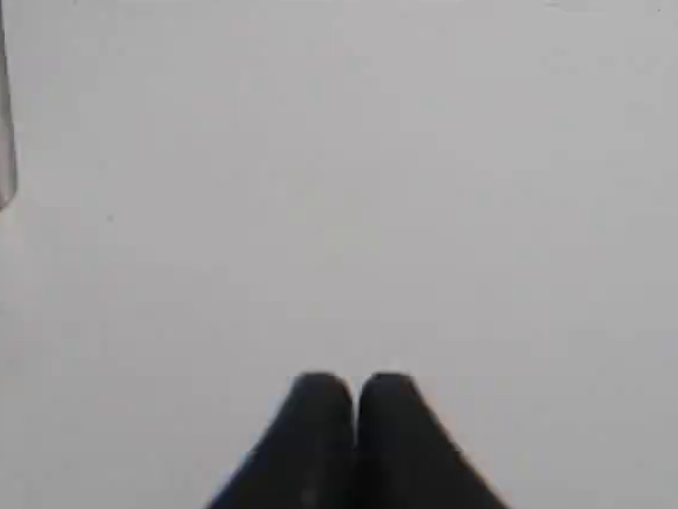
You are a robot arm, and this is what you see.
Prompt: the camera and pixel [503, 333] less than 30 cm apart? Yes or no?
Response: No

Prompt: Does pixel [301, 195] fall at a range of less than 20 cm from the camera? Yes or no?
Response: No

Prompt: Would you say pixel [194, 339] is behind pixel [476, 18], depth-wise, from the camera's view? Yes or no?
Response: No

